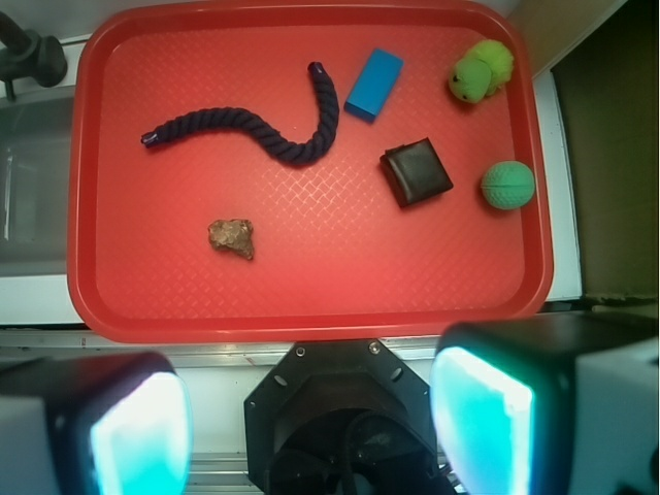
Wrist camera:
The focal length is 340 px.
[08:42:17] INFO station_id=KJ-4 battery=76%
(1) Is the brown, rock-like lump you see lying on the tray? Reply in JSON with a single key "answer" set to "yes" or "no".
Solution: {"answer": "yes"}
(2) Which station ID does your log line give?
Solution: The log line gives the station ID as KJ-4.
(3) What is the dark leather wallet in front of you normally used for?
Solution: It is normally used for carrying cash and cards.
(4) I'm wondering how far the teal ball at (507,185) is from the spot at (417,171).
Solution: Approximately 7.2 centimetres
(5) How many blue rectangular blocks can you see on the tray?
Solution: I can see one blue rectangular block.
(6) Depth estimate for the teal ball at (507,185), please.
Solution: Approximately 26.2 centimetres
